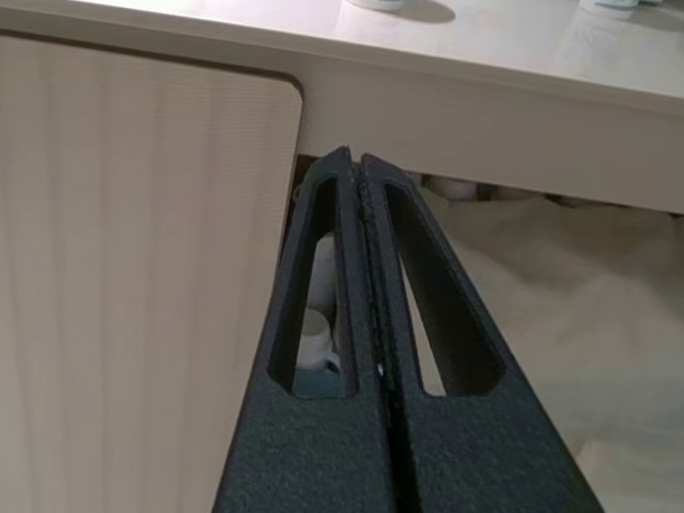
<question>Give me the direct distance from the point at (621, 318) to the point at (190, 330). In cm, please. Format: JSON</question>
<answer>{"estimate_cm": 48.4}</answer>
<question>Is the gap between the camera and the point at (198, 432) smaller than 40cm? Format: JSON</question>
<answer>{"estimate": false}</answer>
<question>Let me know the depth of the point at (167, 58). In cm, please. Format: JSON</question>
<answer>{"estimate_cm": 54.8}</answer>
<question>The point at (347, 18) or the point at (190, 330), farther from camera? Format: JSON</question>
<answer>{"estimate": "point at (190, 330)"}</answer>
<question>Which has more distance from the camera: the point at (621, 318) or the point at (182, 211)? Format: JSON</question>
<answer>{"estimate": "point at (621, 318)"}</answer>
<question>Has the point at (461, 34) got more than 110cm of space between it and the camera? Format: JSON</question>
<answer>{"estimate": false}</answer>
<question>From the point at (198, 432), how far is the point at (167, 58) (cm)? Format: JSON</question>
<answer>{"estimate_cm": 43.0}</answer>
